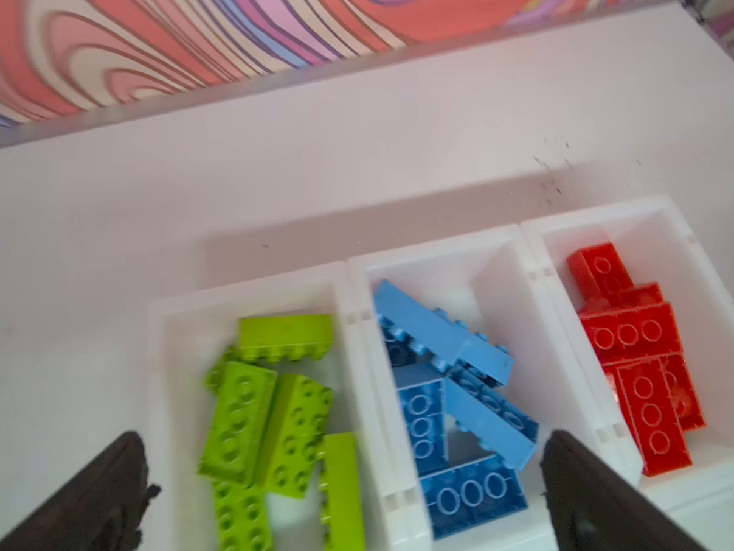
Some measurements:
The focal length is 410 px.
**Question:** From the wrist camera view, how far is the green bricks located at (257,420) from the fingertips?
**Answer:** 19.2 centimeters

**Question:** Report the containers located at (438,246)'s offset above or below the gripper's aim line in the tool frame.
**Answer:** Down by 4.4 centimeters

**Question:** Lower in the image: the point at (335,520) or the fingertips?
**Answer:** The point at (335,520)

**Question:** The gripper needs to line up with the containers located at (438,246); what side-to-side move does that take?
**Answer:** Right by 6.5 centimeters

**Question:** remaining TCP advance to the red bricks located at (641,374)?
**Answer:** 14.0 centimeters

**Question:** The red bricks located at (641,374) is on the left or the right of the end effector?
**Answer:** Right

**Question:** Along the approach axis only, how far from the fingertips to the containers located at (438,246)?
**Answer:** 17.2 centimeters

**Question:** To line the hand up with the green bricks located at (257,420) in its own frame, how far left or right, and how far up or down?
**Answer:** Left by 5.4 centimeters / down by 13.6 centimeters

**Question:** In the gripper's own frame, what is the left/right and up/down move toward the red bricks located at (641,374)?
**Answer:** Right by 20.2 centimeters / down by 11.9 centimeters

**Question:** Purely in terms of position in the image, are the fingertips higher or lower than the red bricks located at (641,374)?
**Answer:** Lower

